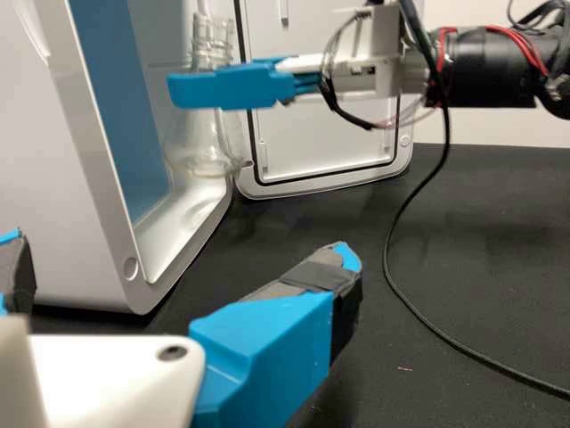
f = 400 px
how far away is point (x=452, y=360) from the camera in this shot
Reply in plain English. Approximately 28.4 centimetres.
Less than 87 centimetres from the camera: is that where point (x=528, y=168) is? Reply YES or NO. YES.
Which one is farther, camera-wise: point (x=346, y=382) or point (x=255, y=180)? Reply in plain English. It's point (x=255, y=180).
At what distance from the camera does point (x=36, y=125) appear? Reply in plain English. I'd say 25.4 centimetres.
